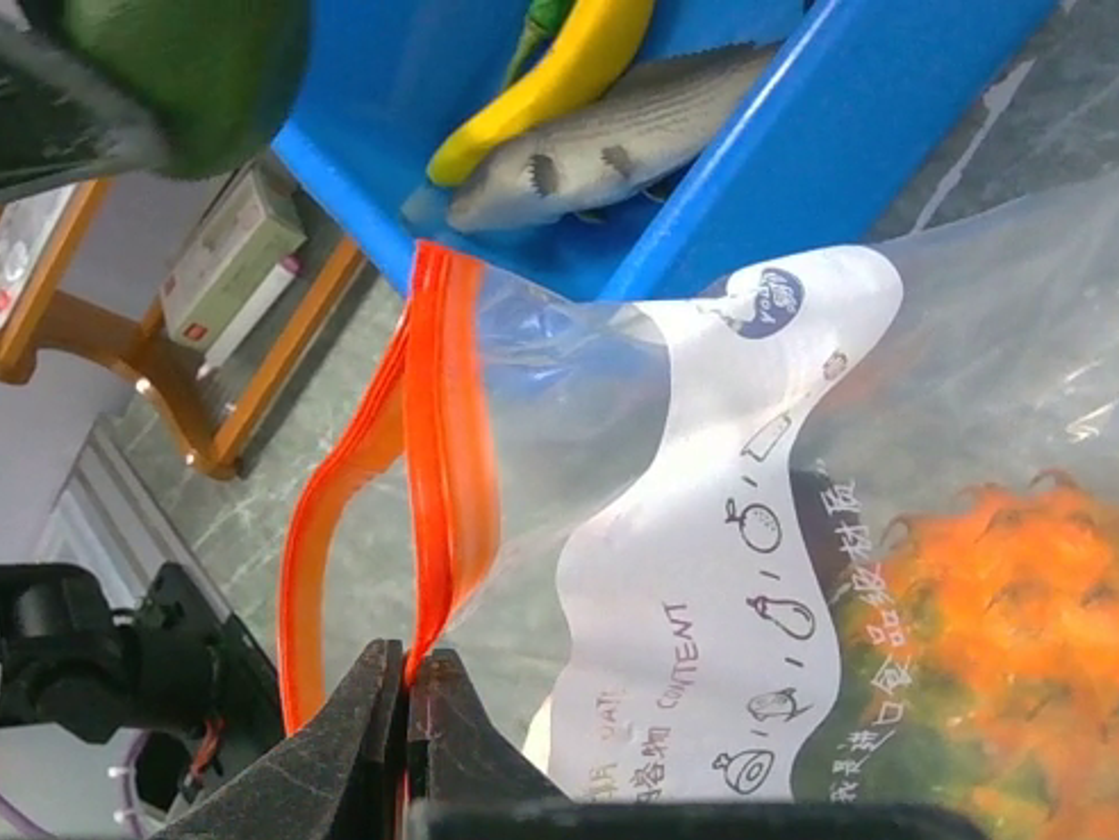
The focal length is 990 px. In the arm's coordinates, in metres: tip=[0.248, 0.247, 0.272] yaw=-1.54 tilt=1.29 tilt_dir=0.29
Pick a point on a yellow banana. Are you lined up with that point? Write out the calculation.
Yellow banana: pixel (558, 96)
Spot straight below the gripper: (949, 779)
Offset right in the picture ~ -0.119 m
Offset up in the picture ~ 0.331 m
Picture right, in the arm's axes = (cos(yaw), sin(yaw)) = (cos(-1.54), sin(-1.54)) = (0.031, -1.000)
Picture up, in the arm's axes = (-sin(yaw), cos(yaw)) = (1.000, 0.031)
Move = offset right * picture right + offset up * picture up = -0.119 * (0.031, -1.000) + 0.331 * (1.000, 0.031) = (0.327, 0.129) m
New position = tip + move = (0.248, 0.247) + (0.327, 0.129) = (0.575, 0.376) m
Distance to move = sqrt(0.327**2 + 0.129**2) = 0.352 m
Lined up (within 0.02 m)? 0.352 >= 0.02, so no
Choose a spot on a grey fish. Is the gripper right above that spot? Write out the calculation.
Grey fish: pixel (592, 158)
Spot straight below the gripper: (949, 779)
Offset right in the picture ~ -0.097 m
Offset up in the picture ~ 0.277 m
Picture right, in the arm's axes = (cos(yaw), sin(yaw)) = (cos(-1.54), sin(-1.54)) = (0.031, -1.000)
Picture up, in the arm's axes = (-sin(yaw), cos(yaw)) = (1.000, 0.031)
Move = offset right * picture right + offset up * picture up = -0.097 * (0.031, -1.000) + 0.277 * (1.000, 0.031) = (0.274, 0.106) m
New position = tip + move = (0.248, 0.247) + (0.274, 0.106) = (0.522, 0.353) m
Distance to move = sqrt(0.274**2 + 0.106**2) = 0.294 m
Lined up (within 0.02 m)? 0.294 >= 0.02, so no
